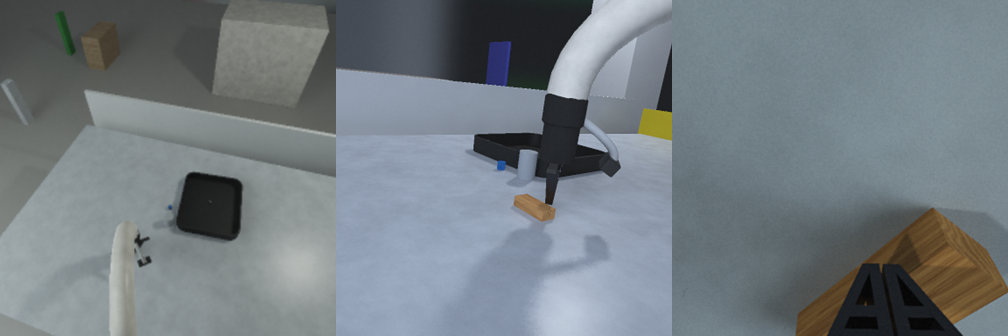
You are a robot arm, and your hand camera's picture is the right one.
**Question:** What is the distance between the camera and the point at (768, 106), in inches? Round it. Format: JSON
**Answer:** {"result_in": 4}

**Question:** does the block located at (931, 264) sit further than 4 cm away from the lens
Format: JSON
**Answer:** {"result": true}

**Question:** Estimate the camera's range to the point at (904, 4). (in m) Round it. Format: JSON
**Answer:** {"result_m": 0.08}

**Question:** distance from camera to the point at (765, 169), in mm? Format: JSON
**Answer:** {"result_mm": 100}

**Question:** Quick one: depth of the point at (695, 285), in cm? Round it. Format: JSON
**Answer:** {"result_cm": 13}

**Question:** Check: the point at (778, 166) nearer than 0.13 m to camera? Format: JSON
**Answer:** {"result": true}

